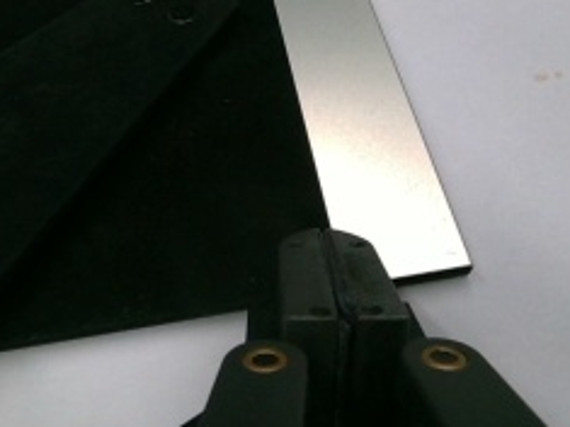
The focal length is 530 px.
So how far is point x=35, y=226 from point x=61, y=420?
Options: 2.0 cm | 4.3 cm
4.3 cm
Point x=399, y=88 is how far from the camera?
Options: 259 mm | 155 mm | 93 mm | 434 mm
155 mm
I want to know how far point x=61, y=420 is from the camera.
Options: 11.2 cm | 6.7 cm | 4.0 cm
11.2 cm
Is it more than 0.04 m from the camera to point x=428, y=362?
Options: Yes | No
Yes
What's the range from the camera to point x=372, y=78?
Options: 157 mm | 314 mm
157 mm
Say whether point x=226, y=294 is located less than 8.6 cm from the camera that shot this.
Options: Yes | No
No
